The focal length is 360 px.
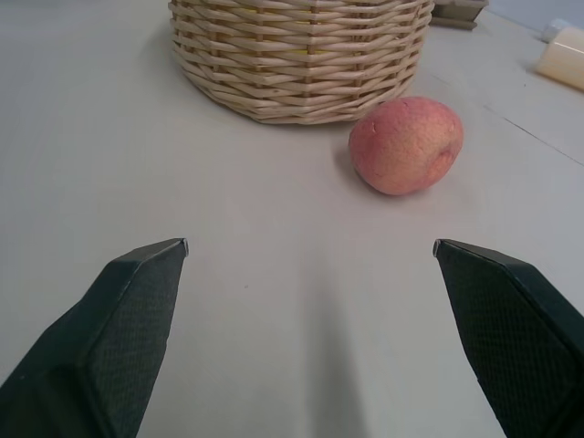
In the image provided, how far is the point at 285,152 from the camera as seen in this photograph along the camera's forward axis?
23.4 cm

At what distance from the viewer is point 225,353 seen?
134 mm

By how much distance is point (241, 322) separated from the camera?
145 mm

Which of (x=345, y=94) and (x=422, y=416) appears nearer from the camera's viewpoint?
(x=422, y=416)

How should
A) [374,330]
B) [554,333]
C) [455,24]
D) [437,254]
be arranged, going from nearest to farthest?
[554,333] → [437,254] → [374,330] → [455,24]

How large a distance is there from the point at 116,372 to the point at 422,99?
7.72 inches

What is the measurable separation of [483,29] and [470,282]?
58.4 cm

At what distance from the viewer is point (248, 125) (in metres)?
0.251

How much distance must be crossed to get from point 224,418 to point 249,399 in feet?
0.036

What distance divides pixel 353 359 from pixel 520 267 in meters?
0.086

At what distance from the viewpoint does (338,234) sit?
189 mm

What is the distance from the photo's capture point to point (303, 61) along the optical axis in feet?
0.705

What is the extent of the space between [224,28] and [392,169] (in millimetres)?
131

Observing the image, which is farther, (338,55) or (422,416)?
(338,55)

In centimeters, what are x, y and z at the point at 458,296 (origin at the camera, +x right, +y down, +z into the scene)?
(4.2, 2.0, 8.9)

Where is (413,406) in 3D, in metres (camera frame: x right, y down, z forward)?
(0.045, 0.069, 0.130)

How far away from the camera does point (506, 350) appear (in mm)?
70

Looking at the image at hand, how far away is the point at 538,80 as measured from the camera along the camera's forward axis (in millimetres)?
406

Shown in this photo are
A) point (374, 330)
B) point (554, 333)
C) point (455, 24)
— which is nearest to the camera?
point (554, 333)

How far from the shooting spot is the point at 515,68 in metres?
0.424

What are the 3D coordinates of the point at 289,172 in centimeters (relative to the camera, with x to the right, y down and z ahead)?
(0.1, -2.7, 22.0)

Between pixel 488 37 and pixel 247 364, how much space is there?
1.840 feet

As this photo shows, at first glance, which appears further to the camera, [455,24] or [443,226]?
[455,24]
